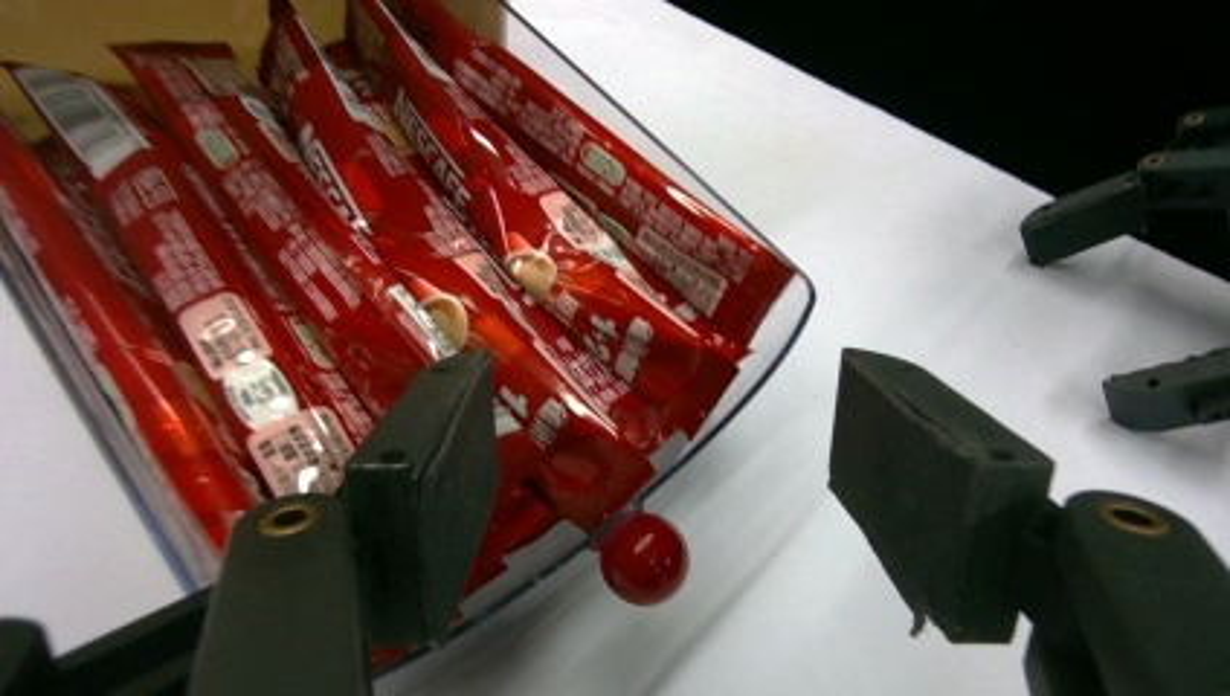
The small round red knob has a width of 1.8 centimetres.
